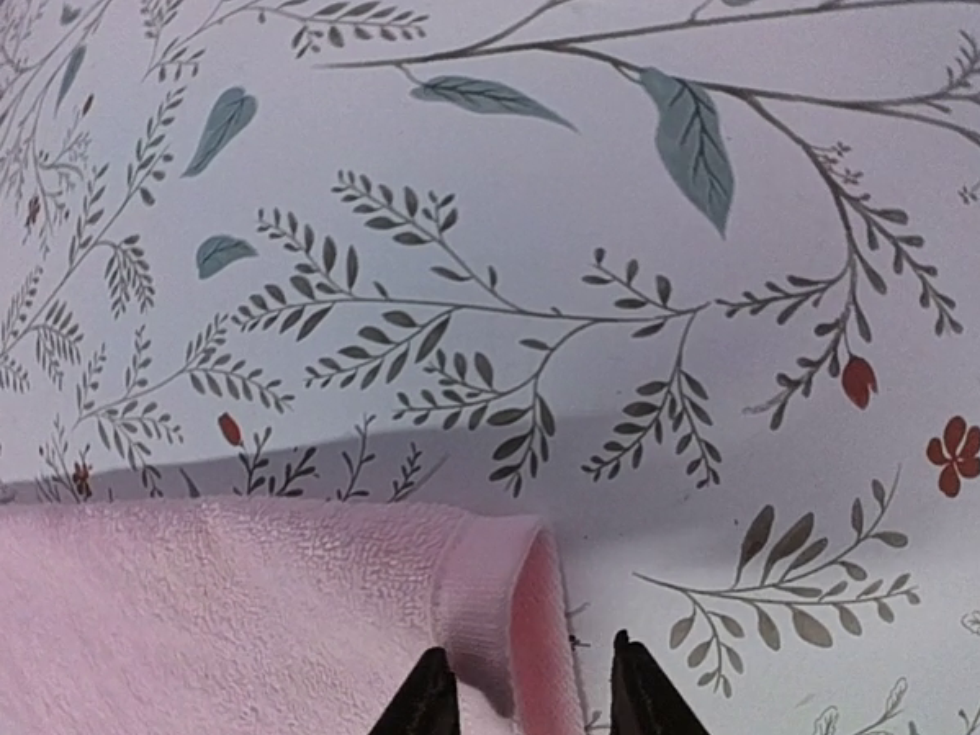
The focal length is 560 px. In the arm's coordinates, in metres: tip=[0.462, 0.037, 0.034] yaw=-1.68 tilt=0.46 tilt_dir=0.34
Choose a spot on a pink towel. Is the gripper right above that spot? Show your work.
Pink towel: at (220, 639)
Spot straight below the gripper: (550, 627)
Offset right in the picture ≈ -0.094 m
Offset up in the picture ≈ -0.018 m
Picture right, in the arm's axes = (cos(yaw), sin(yaw)) = (cos(-1.68), sin(-1.68)) = (-0.109, -0.994)
Picture up, in the arm's axes = (-sin(yaw), cos(yaw)) = (0.994, -0.109)
Move = offset right × picture right + offset up × picture up = -0.094 × (-0.109, -0.994) + (-0.018) × (0.994, -0.109) = (-0.008, 0.095) m
Target = tip + move = (0.462, 0.037) + (-0.008, 0.095) = (0.454, 0.132) m
Length of the move = √((-0.008)² + 0.095²) = 0.095 m
Lined up (within 0.02 m)? 0.095 ≥ 0.02, so no
